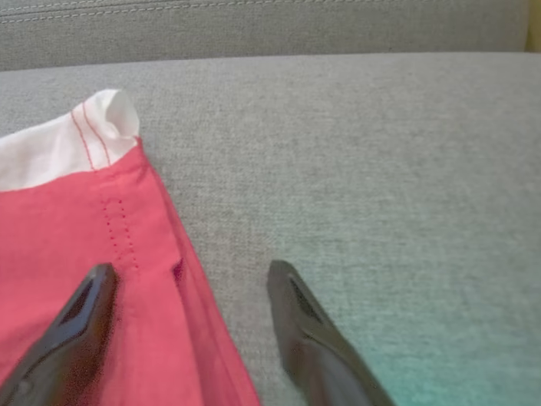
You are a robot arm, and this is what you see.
[request] Under 0.5 meters from the camera, the surface at (409, 18)? (Y/N)
[reply] Y
[request] Tell me how far it is between the surface at (529, 6) and the surface at (223, 44).
[reply] around 0.227 meters
[request] For the surface at (529, 6) and the surface at (75, 55), whose distance to the camera is larger?
[reply] the surface at (529, 6)
[request] Work out how far the surface at (223, 44) is from the camera's viewpoint.
[reply] around 0.291 meters
[request] Let me know the depth of the surface at (149, 38).
[reply] around 0.284 meters
[request] Say the depth of the surface at (56, 35).
[reply] around 0.278 meters
